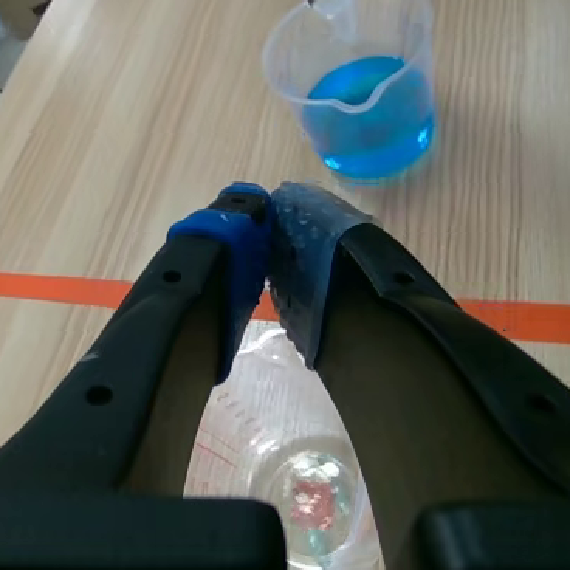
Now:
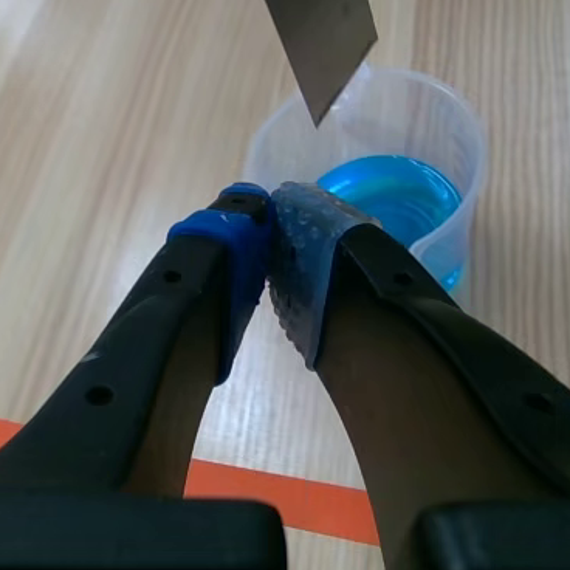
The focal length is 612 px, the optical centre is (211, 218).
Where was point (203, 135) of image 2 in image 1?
[237, 67]
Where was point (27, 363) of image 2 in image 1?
[98, 238]
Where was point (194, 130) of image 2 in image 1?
[230, 65]
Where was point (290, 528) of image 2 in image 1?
hidden
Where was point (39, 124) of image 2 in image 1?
[105, 72]
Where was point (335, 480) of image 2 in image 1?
hidden
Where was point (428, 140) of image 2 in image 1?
[403, 39]
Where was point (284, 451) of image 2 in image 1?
hidden
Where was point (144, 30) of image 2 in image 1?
out of view
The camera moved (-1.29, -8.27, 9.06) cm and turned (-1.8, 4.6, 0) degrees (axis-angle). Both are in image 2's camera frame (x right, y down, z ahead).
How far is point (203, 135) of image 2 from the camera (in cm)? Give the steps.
Match in image 1: (237, 67)
Lens distortion: small
With the camera's turn undone = (237, 67) rotated by (1.8, -4.6, 0) degrees = (188, 46)
Parallax in y = 46 - 135 = -89 px
Pixels from centre = 46 - 218 = -172 px
Depth = (focal length * move down - pixels from centre * move ahead) / parallax = (612 * (-8.27) - (-172) * 9.06) / (-89) = (-5061.24 - (-1558.32)) / (-89) = -3502.92 / (-89) = 39.4 cm
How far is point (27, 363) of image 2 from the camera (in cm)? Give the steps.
Match in image 1: (98, 238)
Lens distortion: small
With the camera's turn undone = (98, 238) rotated by (1.8, -4.6, 0) degrees = (46, 219)
Parallax in y = 219 - 363 = -144 px
Pixels from centre = 219 - 218 = 1 px
Depth = (focal length * move down - pixels from centre * move ahead) / parallax = (612 * (-8.27) - 1 * 9.06) / (-144) = (-5061.24 - 9.06) / (-144) = -5070.3 / (-144) = 35.2 cm
